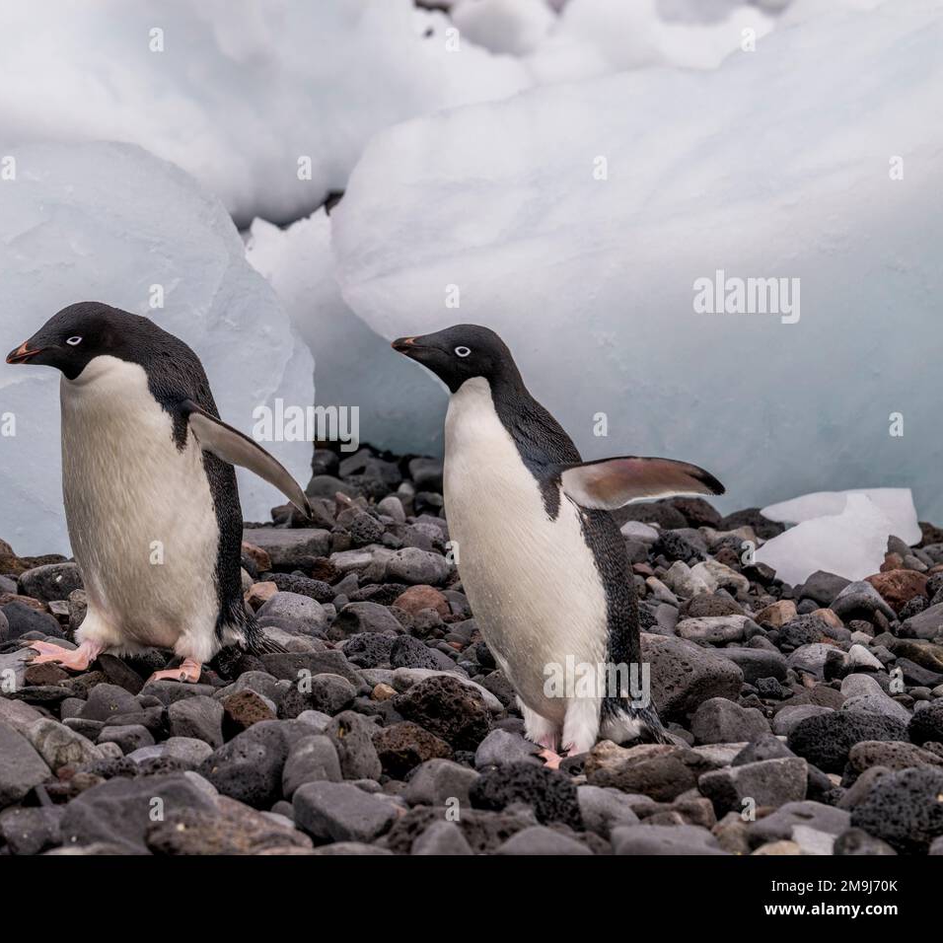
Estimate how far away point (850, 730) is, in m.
3.434
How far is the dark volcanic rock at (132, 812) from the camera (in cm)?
265.6
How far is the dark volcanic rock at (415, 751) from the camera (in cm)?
329.3
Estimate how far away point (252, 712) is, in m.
3.398
